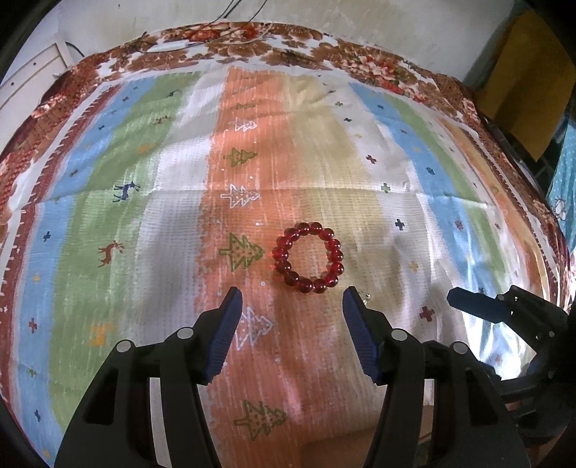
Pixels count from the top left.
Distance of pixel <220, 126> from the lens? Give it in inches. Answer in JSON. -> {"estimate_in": 11.4}
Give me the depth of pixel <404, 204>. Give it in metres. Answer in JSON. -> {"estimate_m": 0.279}
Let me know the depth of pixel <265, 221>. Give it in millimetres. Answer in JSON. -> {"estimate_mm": 226}
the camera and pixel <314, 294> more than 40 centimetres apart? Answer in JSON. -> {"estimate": false}
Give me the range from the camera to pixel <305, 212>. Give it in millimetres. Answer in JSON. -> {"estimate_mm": 241}
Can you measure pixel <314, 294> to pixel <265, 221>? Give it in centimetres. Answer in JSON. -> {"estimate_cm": 8.8}
